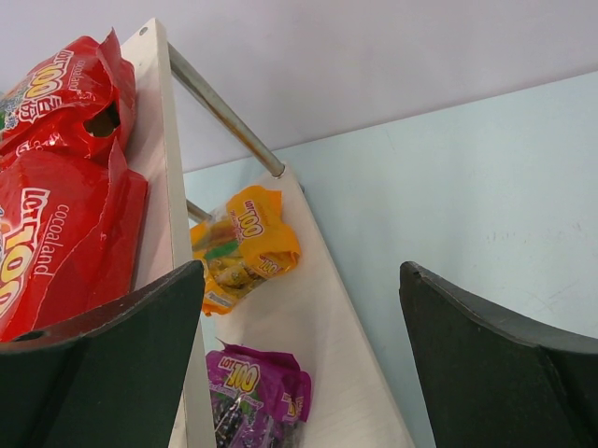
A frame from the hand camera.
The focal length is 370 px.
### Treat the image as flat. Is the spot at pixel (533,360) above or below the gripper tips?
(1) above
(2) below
(2)

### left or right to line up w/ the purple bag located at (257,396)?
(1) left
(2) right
(1)

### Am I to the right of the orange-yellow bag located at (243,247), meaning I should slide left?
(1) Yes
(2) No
(1)

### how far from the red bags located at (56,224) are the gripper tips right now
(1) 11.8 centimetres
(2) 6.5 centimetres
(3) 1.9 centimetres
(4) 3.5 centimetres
(1)

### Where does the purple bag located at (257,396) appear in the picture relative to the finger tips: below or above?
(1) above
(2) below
(2)

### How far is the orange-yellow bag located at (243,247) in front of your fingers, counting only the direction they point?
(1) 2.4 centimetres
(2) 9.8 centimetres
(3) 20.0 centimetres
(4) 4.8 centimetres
(3)

